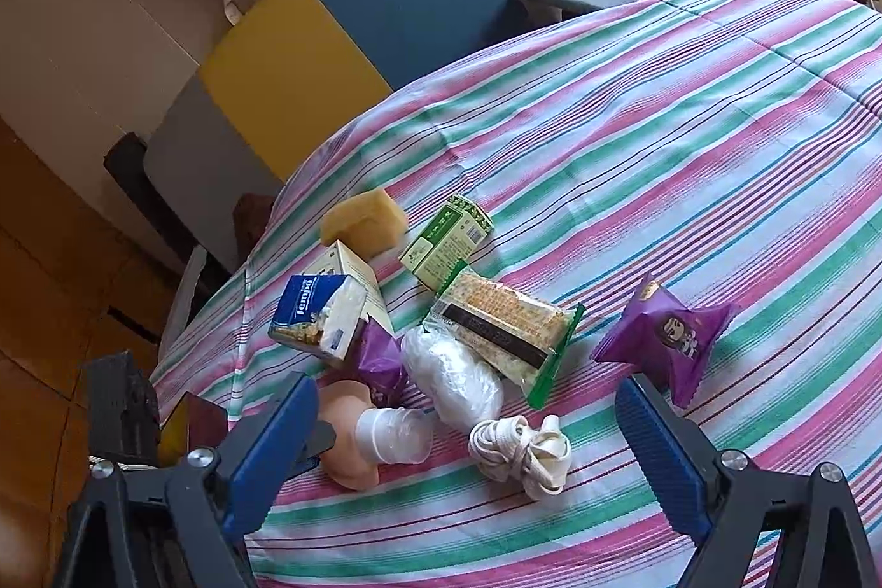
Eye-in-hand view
Query: Cutting the photo along a vertical line between the cracker pack and the yellow sponge, which half, right or left, would the yellow sponge end up in?
Result: Left
Query: Would the cracker pack take up more of the picture if it were relocated to the yellow sponge's position?
Result: No
Query: In a frame centered on the yellow sponge with image x pointing right, is the x coordinate of the cracker pack positive or negative?
Result: Positive
Query: Moving the yellow sponge and the cracker pack only sideways so that one eclipses the other as seen from the camera, which does the eclipsing, the cracker pack or the yellow sponge?
Result: The cracker pack
